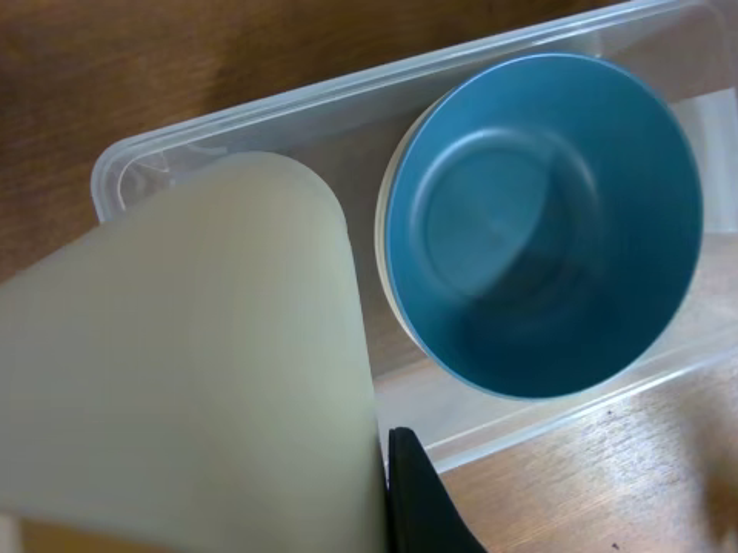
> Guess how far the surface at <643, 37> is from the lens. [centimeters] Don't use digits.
twenty-seven centimetres
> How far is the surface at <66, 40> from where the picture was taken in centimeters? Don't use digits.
twenty-eight centimetres
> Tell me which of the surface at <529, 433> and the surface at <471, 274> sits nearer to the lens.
the surface at <529, 433>
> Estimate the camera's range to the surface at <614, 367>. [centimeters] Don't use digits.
twenty-five centimetres
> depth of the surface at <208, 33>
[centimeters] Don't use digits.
twenty-nine centimetres
